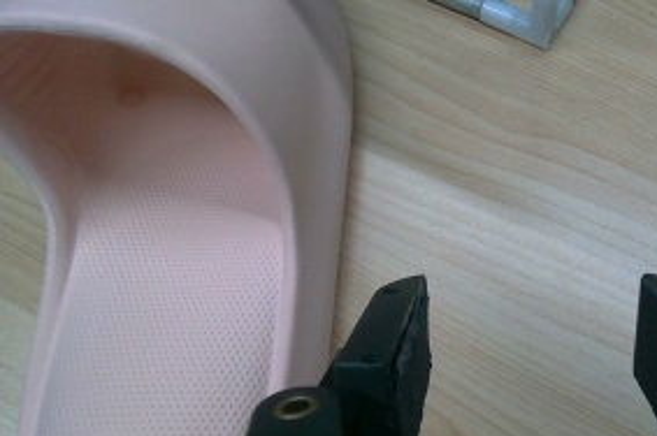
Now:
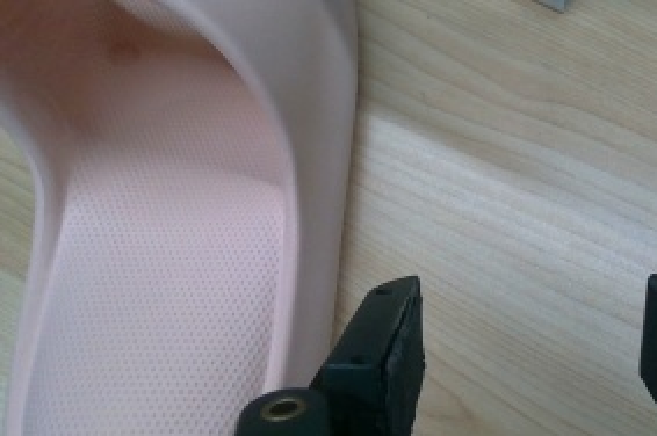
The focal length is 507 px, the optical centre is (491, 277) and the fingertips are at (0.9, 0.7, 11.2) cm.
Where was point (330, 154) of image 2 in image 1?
[326, 189]
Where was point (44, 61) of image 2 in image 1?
[57, 107]
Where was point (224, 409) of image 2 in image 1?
[227, 421]
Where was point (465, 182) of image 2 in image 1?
[455, 213]
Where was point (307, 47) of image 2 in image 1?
[303, 90]
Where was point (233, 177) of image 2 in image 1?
[233, 213]
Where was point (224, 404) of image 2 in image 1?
[227, 417]
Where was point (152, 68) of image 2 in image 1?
[156, 111]
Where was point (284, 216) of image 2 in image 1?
[282, 250]
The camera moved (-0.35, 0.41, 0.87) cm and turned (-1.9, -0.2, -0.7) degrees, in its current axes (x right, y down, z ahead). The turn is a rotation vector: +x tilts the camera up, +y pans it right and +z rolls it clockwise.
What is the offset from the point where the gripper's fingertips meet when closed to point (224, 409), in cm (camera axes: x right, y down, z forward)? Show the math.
In image 1: (227, 421)
Lens distortion: small
Corrected for the turn = (227, 421) rotated by (1.9, 0.2, 0.7) degrees = (230, 400)
Shift in y = 400 - 409 = -9 px, too small to triangulate
Estimated depth ≈ 14.1 cm
Right of the camera = (x - centre x) * depth / focal length = (224 - 491) * 14.1 / 507 = -7.4 cm
Down from the camera = (y - centre y) * depth / focal length = (409 - 277) * 14.1 / 507 = 3.7 cm
Offset = (right, down, depth) - fingertips = (-7.4, 3.7, 14.1) - (0.9, 0.7, 11.2) = (-8.3, 3.0, 2.9) cm
If I closed now, would that point be between the fingertips? no
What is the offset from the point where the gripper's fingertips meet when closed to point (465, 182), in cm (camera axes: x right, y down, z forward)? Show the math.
In image 1: (455, 213)
Lens distortion: small, but the shift is too small to rely on once the turn is undone
Estimated depth ≈ 19.7 cm
Right of the camera = (x - centre x) * depth / focal length = (465 - 491) * 19.7 / 507 = -1.0 cm
Down from the camera = (y - centre y) * depth / focal length = (182 - 277) * 19.7 / 507 = -3.7 cm
Offset = (right, down, depth) - fingertips = (-1.0, -3.7, 19.7) - (0.9, 0.7, 11.2) = (-1.9, -4.4, 8.5) cm
If I closed now, would that point be between the fingertips? no
